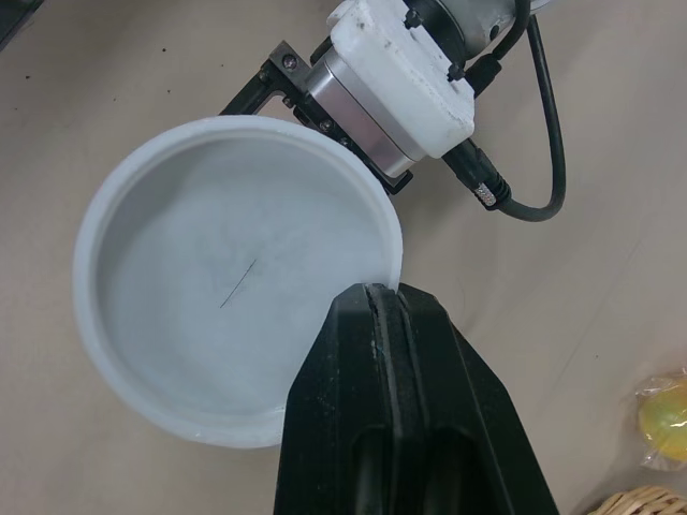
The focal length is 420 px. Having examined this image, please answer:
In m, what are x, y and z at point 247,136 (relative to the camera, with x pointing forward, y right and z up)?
(0.088, -0.020, 0.026)

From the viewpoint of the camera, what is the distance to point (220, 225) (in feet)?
0.322

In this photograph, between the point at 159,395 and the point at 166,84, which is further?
the point at 166,84

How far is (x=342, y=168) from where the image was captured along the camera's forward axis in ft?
0.316

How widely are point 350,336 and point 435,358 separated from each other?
0.014 metres

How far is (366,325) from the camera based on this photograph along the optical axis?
0.072 m

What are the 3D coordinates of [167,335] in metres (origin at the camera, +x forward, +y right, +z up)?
(0.094, -0.040, -0.017)

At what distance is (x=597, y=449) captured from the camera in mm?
325

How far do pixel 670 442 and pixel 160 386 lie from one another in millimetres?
376

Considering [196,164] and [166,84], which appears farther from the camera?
[166,84]

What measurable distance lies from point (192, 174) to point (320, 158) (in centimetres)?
2.8

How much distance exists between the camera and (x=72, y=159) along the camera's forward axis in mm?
192

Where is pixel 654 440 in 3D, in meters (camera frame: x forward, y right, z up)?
(0.317, 0.236, -0.138)

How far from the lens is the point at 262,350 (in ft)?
0.336

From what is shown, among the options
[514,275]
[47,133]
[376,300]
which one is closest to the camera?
[376,300]

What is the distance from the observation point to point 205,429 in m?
0.089

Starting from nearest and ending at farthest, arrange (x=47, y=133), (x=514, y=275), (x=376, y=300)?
(x=376, y=300)
(x=47, y=133)
(x=514, y=275)

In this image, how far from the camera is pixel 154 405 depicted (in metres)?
0.084

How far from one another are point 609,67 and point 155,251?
0.331 m

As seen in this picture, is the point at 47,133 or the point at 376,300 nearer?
the point at 376,300

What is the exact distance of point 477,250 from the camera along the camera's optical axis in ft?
0.881

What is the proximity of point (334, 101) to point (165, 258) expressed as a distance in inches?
2.17

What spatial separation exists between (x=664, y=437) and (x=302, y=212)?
35.8 centimetres
